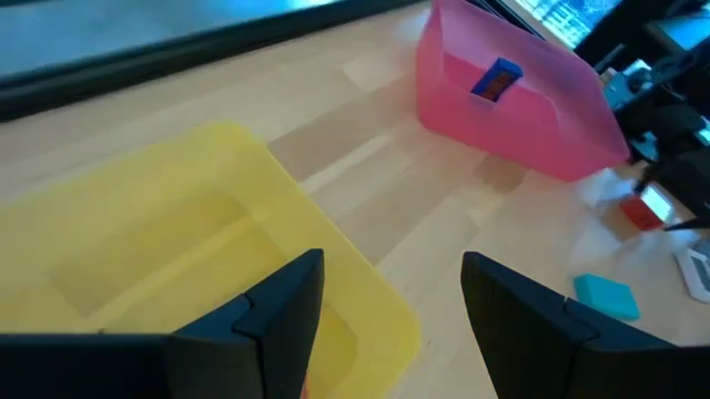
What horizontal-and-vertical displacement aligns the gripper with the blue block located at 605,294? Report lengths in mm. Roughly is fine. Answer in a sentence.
237 mm to the right and 153 mm down should do it.

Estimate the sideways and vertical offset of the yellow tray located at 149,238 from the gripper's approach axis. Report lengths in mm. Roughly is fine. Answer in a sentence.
Move the gripper 150 mm to the left and 48 mm down.

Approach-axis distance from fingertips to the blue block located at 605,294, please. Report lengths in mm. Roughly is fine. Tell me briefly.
Approximately 209 mm.

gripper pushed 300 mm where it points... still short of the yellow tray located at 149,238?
no

